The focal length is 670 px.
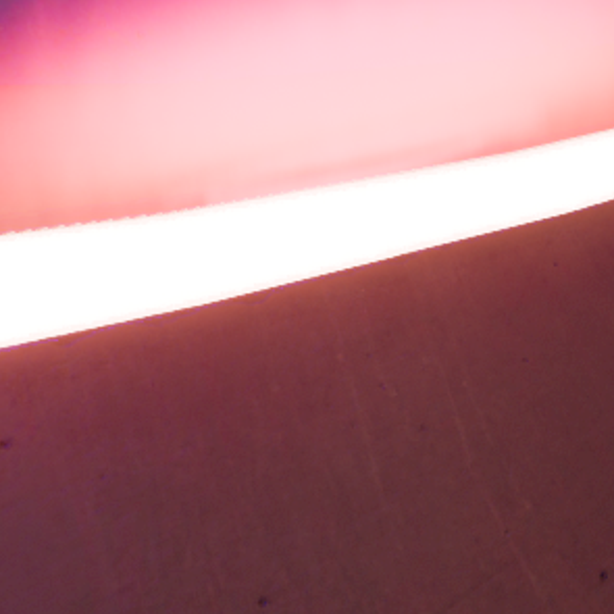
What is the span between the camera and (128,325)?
4.73 m

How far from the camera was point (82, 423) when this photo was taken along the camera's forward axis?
4443mm

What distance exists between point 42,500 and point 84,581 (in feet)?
1.63

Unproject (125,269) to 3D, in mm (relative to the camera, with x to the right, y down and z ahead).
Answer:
(-1377, -331, 5273)

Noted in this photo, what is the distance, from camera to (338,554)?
4771mm

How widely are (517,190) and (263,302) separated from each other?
3.42 meters

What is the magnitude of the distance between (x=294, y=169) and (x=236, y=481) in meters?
2.36

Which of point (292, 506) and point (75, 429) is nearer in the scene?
point (75, 429)

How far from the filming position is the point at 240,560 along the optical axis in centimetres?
455

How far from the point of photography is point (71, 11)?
4.50 m

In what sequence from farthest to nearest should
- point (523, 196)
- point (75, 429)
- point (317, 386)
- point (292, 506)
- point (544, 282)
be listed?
point (523, 196), point (544, 282), point (317, 386), point (292, 506), point (75, 429)

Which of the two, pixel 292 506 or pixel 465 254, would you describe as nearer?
pixel 292 506

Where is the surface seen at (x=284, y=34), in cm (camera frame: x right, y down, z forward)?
(-19, -230, 528)

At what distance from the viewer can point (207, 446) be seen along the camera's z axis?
4722 millimetres

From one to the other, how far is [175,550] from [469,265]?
3248mm

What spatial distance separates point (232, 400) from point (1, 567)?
5.17ft

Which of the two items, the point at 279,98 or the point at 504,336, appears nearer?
the point at 279,98

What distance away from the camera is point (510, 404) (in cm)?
562

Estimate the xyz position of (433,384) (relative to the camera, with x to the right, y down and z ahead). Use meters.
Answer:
(1.02, 0.56, 5.46)

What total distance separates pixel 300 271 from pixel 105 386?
1993mm

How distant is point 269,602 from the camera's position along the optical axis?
4.52 m

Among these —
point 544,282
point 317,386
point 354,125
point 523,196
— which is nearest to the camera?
point 317,386

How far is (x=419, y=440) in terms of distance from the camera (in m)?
5.25
